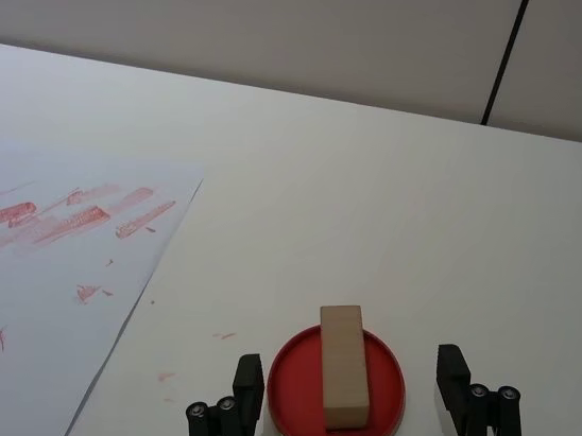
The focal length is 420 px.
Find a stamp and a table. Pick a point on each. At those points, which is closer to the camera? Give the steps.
Stamp: pixel (342, 351), depth ~ 17.5 cm
Table: pixel (552, 234), depth ~ 26.2 cm
Comparison: 17.5 < 26.2
Closer to the camera: stamp
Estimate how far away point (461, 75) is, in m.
0.309
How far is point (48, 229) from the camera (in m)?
0.261
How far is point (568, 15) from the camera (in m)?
0.260
